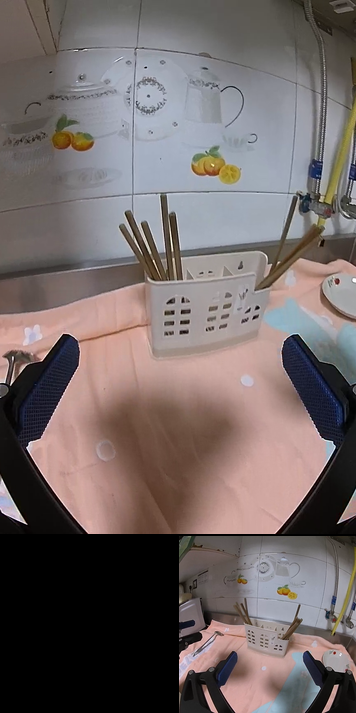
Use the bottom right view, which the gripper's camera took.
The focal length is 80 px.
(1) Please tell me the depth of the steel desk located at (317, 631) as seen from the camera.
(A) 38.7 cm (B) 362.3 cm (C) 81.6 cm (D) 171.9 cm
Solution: (A) 38.7 cm
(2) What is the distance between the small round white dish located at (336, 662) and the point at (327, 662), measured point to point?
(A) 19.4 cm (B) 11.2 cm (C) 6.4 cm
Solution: (C) 6.4 cm
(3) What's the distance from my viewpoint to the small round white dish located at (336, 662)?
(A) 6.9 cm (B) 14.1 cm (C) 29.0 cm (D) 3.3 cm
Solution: (C) 29.0 cm
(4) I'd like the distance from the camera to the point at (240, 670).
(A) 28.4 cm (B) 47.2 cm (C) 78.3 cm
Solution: (A) 28.4 cm
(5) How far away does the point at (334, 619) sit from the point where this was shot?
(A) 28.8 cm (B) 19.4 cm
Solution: (A) 28.8 cm
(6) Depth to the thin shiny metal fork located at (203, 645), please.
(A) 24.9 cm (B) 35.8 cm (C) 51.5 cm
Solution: (B) 35.8 cm
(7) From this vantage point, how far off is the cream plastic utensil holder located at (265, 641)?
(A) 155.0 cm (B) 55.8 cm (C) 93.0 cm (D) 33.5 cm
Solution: (D) 33.5 cm
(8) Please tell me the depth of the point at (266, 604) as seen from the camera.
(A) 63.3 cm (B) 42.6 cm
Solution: (B) 42.6 cm
